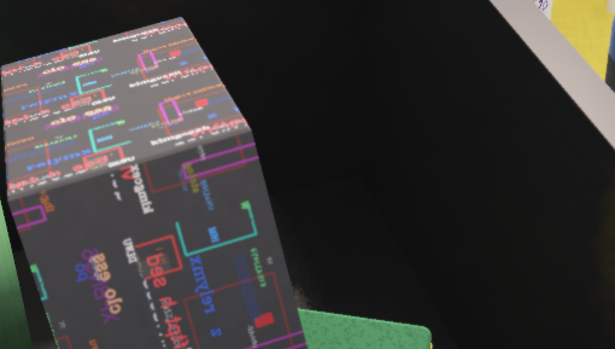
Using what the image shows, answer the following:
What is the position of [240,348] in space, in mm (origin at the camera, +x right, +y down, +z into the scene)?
(-18, 46, 367)

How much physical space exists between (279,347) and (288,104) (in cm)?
25.2

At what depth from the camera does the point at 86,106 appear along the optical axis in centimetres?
39.5

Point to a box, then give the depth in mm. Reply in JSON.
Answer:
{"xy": [148, 233], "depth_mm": 351}

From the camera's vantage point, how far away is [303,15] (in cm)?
58.5

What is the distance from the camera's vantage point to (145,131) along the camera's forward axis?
14.33 inches

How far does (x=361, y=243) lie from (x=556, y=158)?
0.652 feet

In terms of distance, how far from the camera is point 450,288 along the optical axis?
0.55 m

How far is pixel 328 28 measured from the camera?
593 millimetres

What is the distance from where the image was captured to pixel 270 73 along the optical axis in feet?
1.96

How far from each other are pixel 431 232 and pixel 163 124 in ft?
0.70

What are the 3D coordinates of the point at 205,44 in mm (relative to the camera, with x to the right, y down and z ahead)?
(-43, -55, 578)

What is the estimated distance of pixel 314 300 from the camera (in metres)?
0.58

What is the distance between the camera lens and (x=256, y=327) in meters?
0.37
